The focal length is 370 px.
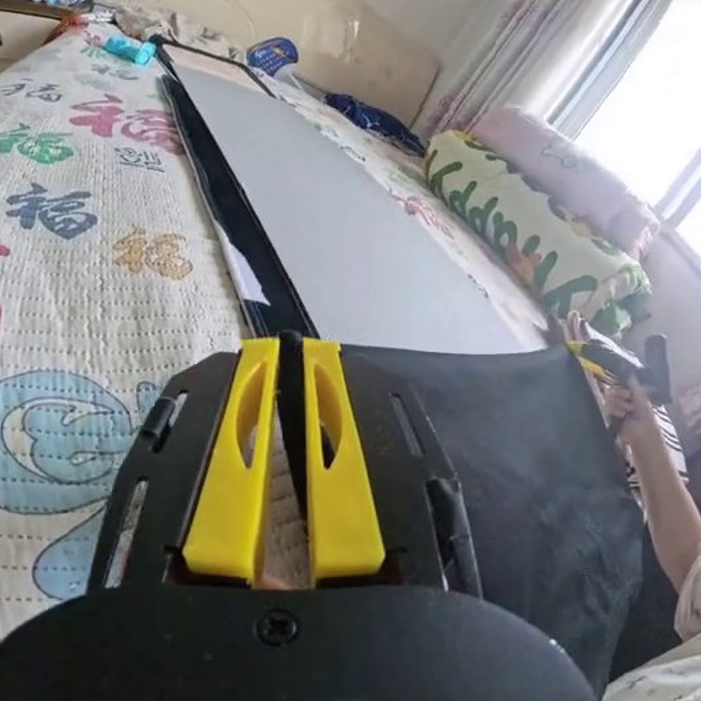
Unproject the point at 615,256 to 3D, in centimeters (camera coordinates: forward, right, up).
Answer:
(136.4, 114.5, 37.4)

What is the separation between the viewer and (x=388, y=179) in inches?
55.39

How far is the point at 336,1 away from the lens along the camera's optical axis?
6.706 feet

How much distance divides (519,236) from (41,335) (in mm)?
1758

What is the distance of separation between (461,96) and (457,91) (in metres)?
0.08

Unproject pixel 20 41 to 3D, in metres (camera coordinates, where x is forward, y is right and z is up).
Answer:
(0.899, -1.496, 1.474)

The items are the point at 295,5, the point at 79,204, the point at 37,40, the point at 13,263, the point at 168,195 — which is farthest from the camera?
the point at 295,5

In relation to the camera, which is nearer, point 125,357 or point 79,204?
point 125,357

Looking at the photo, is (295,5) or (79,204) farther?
(295,5)

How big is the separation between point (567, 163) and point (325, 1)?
2.09m

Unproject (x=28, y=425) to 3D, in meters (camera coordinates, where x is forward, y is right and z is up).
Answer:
(0.192, -0.219, -0.056)

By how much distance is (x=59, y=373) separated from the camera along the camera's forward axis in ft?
0.76

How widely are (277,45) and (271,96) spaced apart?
3.635 ft

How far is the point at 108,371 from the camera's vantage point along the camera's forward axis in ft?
0.86

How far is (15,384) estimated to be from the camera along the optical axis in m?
0.20

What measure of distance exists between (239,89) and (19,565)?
5.431ft

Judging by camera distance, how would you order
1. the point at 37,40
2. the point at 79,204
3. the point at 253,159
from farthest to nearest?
the point at 37,40
the point at 253,159
the point at 79,204

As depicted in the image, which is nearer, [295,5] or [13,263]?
[13,263]

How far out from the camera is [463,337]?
0.67 m

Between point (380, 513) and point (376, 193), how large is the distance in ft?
3.58

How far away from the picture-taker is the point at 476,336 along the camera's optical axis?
0.71 meters

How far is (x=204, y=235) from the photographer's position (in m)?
0.45

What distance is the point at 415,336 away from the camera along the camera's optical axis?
555 mm
